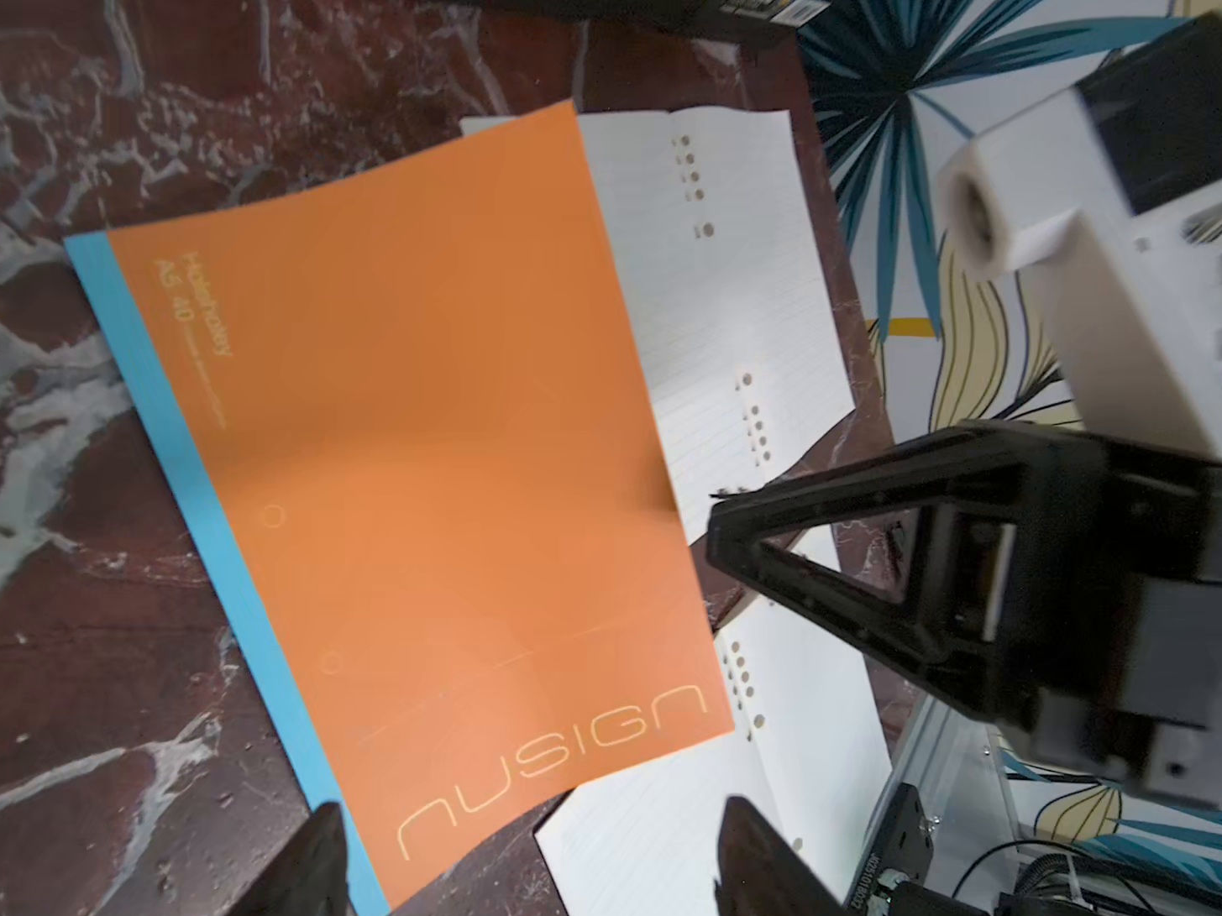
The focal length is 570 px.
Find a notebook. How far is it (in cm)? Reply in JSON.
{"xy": [374, 348], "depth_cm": 18.0}
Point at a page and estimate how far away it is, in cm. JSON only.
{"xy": [799, 680], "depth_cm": 37.2}
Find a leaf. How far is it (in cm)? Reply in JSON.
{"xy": [972, 309], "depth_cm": 48.1}
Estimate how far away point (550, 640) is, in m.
0.20
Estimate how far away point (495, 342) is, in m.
0.18
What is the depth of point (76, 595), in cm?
14.8
